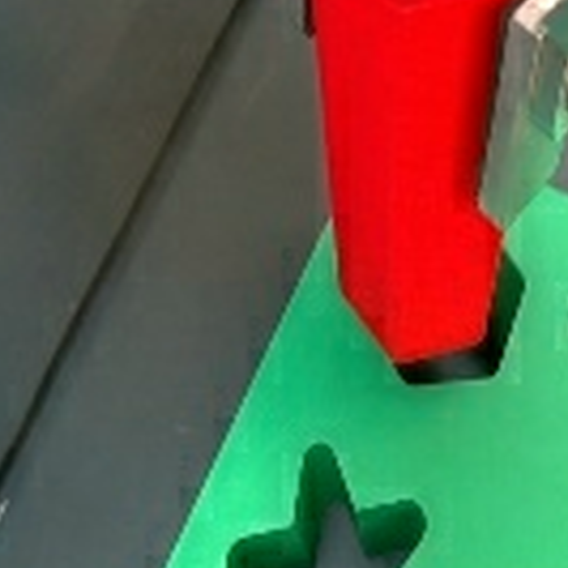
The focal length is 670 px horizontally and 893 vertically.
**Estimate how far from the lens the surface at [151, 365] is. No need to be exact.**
That's 28 centimeters.

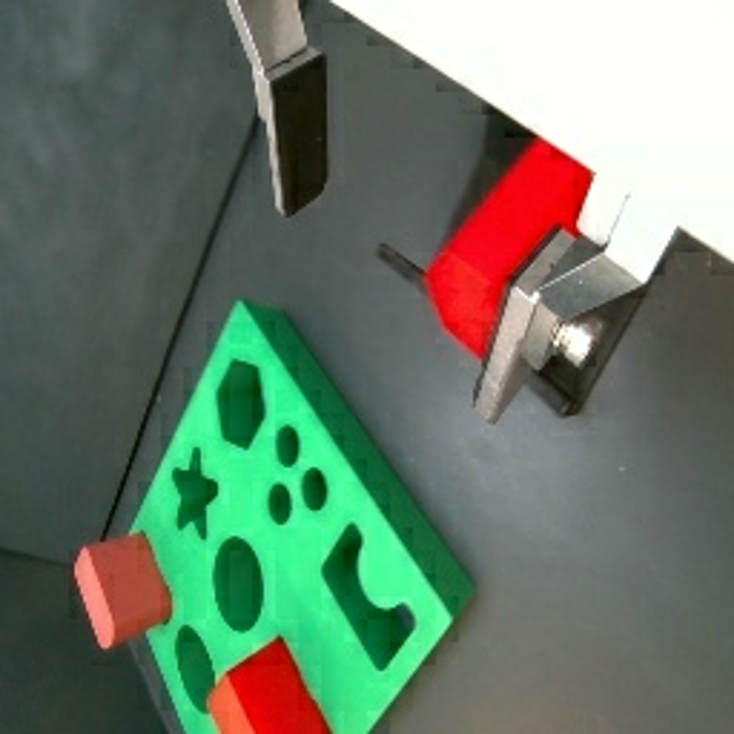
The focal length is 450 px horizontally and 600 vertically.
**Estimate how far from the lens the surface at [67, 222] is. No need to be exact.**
That's 40 centimeters.

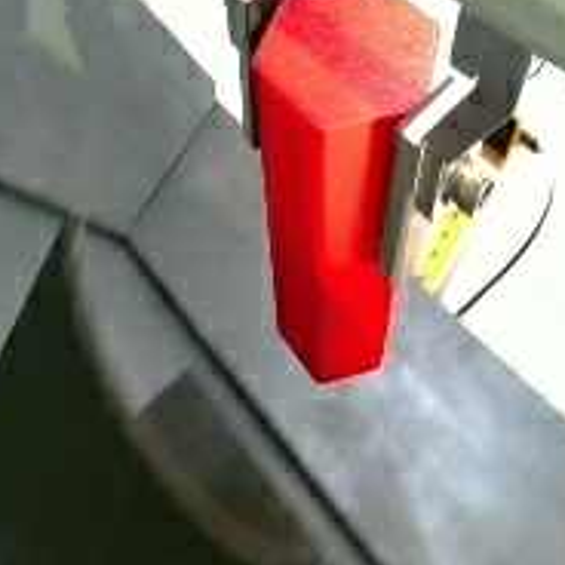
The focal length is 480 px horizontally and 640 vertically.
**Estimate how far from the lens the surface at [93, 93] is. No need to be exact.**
That's 44 centimeters.

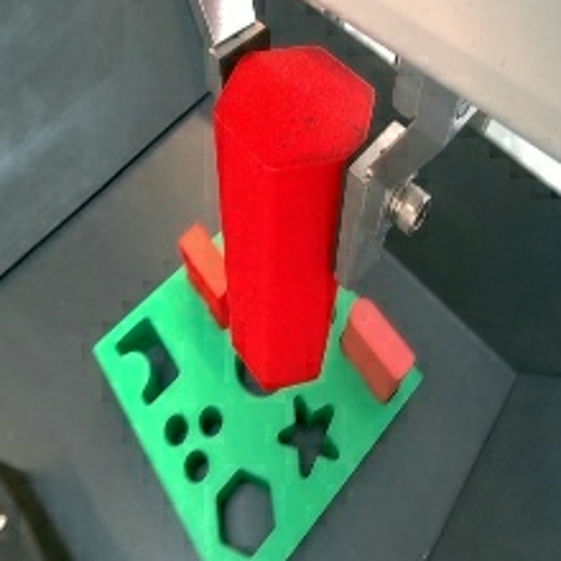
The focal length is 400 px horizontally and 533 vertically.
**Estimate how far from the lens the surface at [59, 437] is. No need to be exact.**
That's 40 centimeters.

